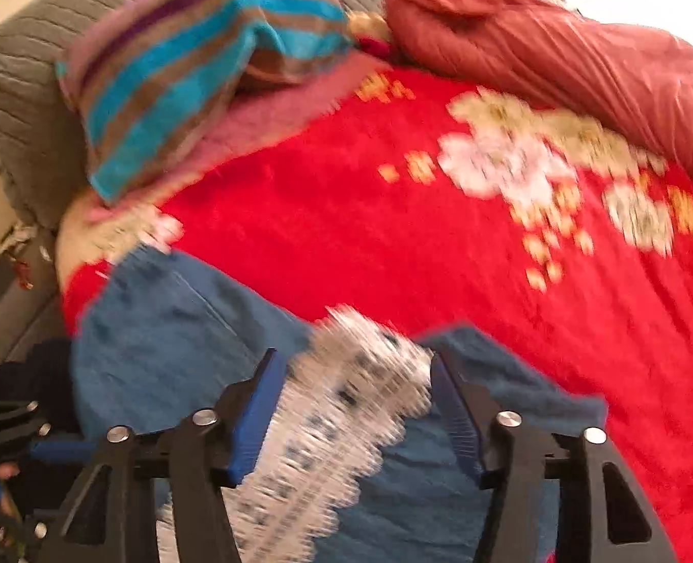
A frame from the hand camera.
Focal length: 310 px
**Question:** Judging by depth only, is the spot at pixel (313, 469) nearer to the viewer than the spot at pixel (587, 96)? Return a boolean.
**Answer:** True

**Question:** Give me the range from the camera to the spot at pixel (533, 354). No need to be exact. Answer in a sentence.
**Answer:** Along the camera's viewing axis, the spot at pixel (533, 354) is 17 cm out.

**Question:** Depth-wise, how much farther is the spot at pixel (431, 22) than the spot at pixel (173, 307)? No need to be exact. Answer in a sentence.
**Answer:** The depth offset of the spot at pixel (431, 22) relative to the spot at pixel (173, 307) is 30 cm.

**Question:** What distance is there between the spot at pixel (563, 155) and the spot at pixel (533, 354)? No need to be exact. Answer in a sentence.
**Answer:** Between the spot at pixel (563, 155) and the spot at pixel (533, 354), the distance is 28 cm.

